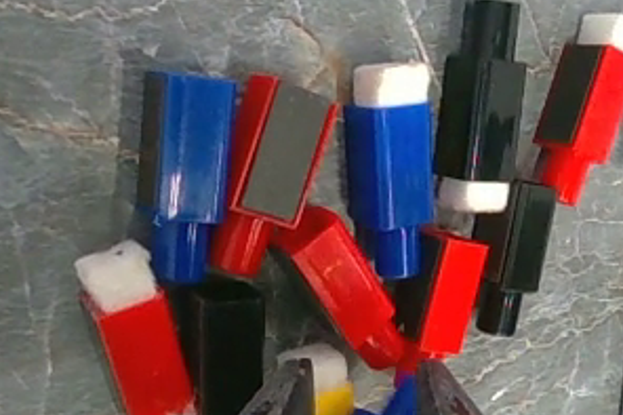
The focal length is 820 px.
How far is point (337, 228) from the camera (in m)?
0.146
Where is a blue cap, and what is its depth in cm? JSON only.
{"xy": [177, 243], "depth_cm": 13.4}
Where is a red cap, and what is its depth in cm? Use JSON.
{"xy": [323, 251], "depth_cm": 14.6}
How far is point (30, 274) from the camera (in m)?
0.133
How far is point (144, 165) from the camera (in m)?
0.134
